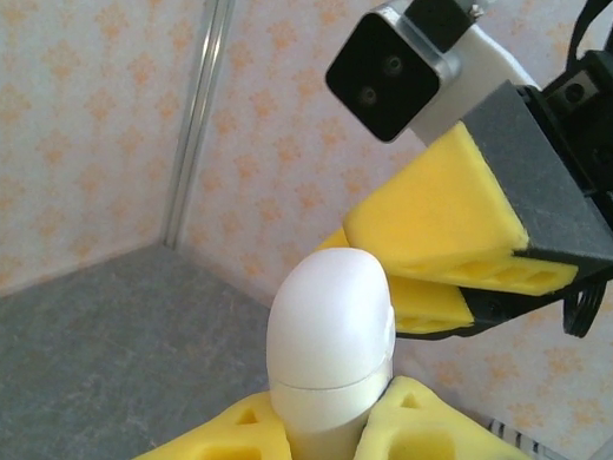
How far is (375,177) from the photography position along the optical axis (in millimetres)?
788

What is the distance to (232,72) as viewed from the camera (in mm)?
862

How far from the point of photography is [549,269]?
11.6cm

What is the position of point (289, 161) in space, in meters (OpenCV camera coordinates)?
(-0.031, -0.126, 0.855)

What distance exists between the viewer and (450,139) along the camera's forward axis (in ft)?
0.358

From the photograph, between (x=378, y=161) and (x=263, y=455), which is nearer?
(x=263, y=455)

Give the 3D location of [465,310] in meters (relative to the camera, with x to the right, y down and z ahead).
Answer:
(0.054, 0.027, 0.154)

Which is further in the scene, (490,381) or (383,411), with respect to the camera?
(490,381)

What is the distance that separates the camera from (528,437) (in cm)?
76.7

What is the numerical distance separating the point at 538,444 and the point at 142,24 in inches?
36.91

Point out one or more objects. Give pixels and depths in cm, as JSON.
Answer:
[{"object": "case", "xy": [330, 345], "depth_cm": 7.4}]

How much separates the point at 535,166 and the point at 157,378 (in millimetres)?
635

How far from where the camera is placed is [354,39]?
183 millimetres

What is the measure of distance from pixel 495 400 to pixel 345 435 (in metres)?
0.815

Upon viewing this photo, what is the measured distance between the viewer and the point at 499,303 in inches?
6.48

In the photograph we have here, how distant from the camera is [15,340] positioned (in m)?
0.631

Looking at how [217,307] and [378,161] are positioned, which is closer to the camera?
[378,161]

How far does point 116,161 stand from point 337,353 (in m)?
0.810
